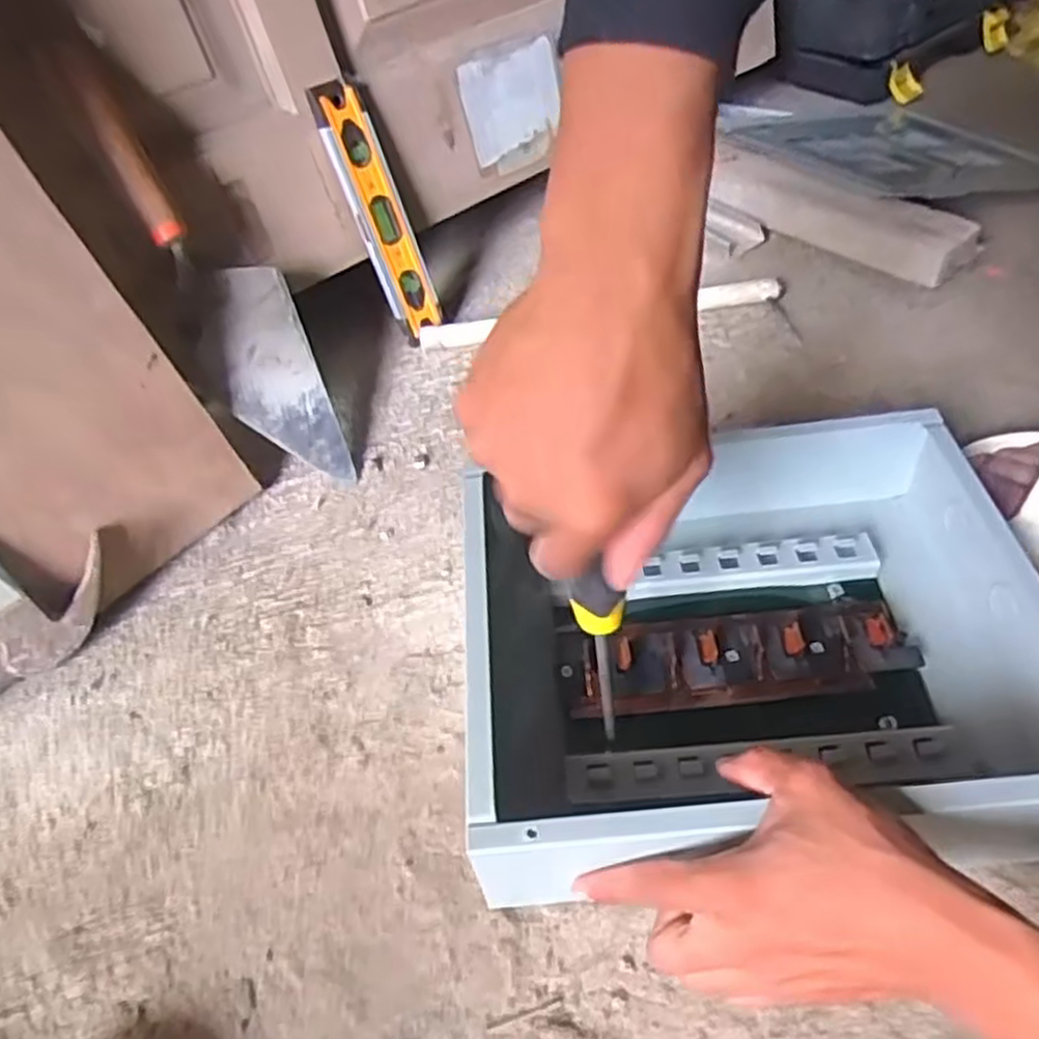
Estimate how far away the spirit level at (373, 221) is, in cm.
69.2
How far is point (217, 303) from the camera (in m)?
0.57
